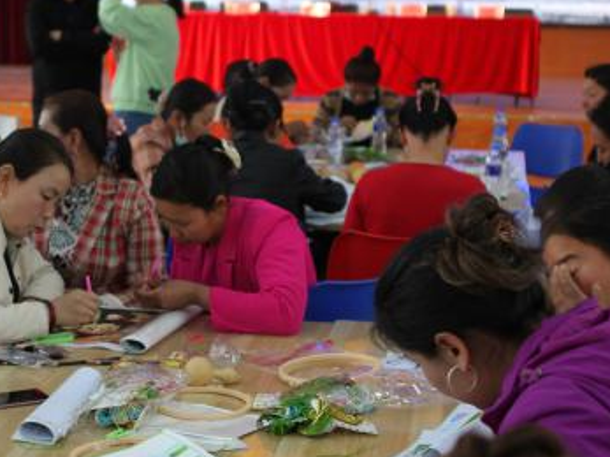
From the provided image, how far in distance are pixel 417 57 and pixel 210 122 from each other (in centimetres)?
563

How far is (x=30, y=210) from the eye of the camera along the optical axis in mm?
3016

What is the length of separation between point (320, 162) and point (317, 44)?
4.91 m

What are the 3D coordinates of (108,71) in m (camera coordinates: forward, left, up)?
(12.60, 1.90, 1.52)

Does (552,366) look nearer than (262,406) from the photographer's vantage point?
Yes

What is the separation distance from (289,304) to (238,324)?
0.13m

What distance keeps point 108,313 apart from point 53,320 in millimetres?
189

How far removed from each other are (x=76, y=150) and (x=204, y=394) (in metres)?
1.26

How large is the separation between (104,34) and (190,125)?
2326 mm

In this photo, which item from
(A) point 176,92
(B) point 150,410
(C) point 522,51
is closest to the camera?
(B) point 150,410

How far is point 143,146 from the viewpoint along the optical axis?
4.59 metres

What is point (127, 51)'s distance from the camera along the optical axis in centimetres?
687

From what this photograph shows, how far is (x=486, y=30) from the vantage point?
10495mm

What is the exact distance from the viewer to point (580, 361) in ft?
5.54

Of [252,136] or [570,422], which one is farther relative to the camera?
[252,136]

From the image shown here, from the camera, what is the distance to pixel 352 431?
7.63 feet

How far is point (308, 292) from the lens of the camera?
3359 millimetres

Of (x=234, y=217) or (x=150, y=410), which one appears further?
(x=234, y=217)

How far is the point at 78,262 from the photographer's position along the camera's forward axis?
346cm

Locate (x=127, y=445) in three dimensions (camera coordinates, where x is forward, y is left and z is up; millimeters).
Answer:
(2205, 301, -369)

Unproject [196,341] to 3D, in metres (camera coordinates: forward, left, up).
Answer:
(2.93, 0.24, -0.25)

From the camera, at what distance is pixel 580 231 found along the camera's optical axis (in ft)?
7.66

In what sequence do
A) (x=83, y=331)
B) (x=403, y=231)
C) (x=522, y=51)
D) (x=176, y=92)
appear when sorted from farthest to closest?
(x=522, y=51)
(x=176, y=92)
(x=403, y=231)
(x=83, y=331)
